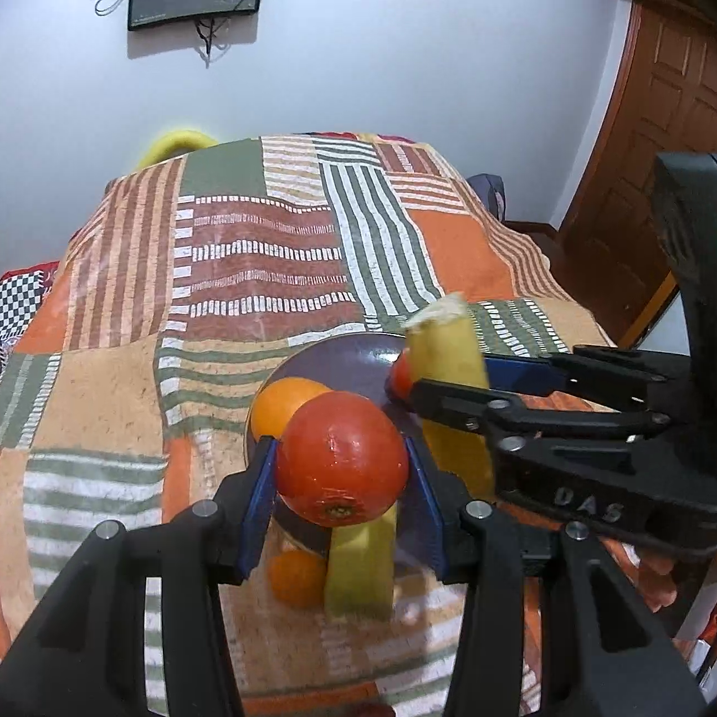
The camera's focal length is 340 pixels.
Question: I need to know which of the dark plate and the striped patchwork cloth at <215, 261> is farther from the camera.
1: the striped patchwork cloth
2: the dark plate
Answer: 1

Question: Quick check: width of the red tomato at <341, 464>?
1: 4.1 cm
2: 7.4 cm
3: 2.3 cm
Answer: 1

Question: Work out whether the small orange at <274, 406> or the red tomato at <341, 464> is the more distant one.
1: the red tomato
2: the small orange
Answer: 2

